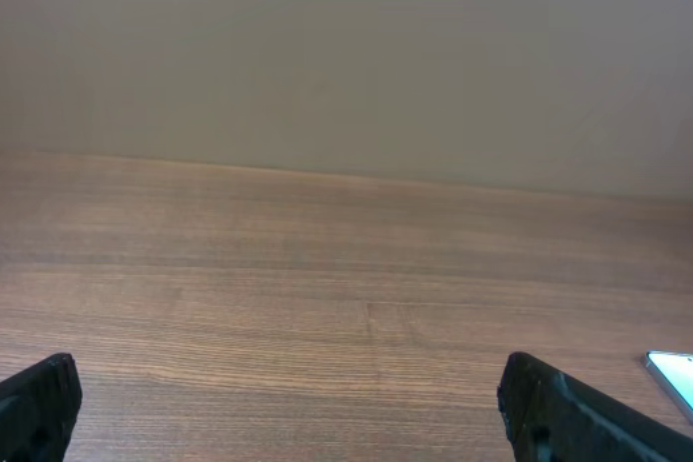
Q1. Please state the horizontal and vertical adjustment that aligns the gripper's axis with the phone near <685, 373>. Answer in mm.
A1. 305 mm right; 180 mm down.

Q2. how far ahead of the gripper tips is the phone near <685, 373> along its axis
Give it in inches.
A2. 7.0 in.

